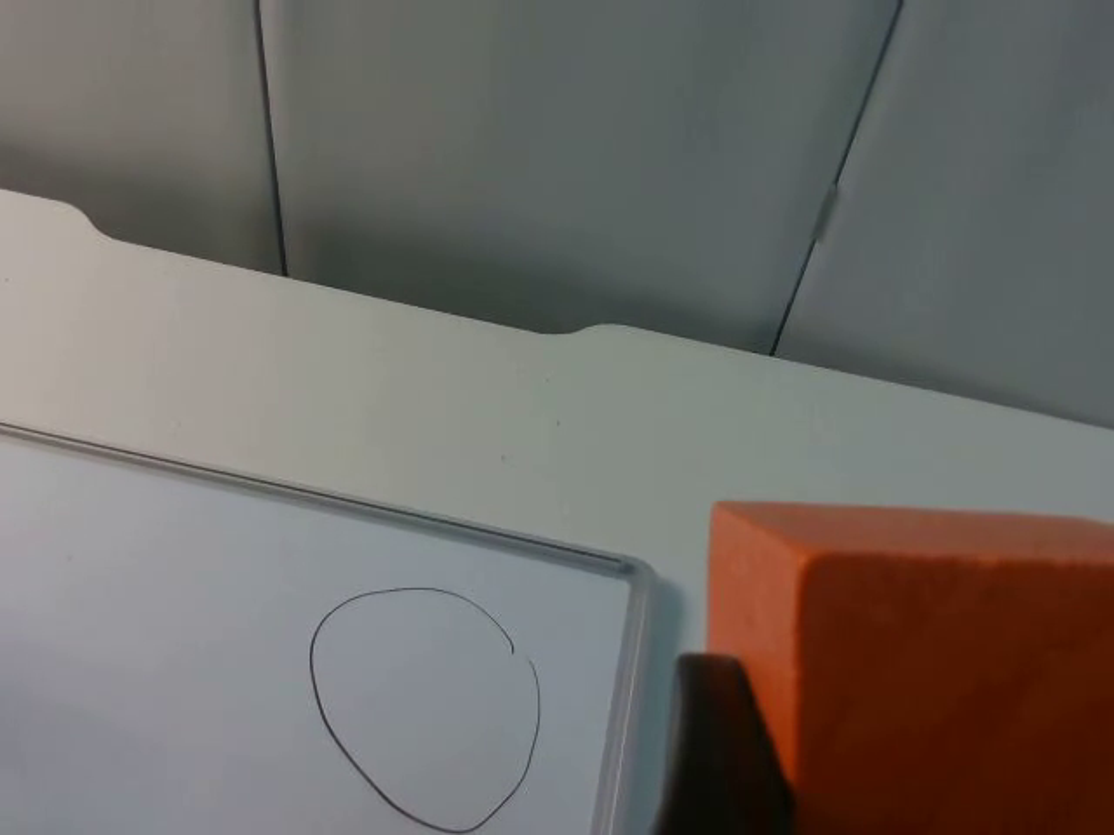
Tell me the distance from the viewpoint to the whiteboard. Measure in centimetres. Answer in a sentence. The picture puts the whiteboard at a depth of 56.7 centimetres.
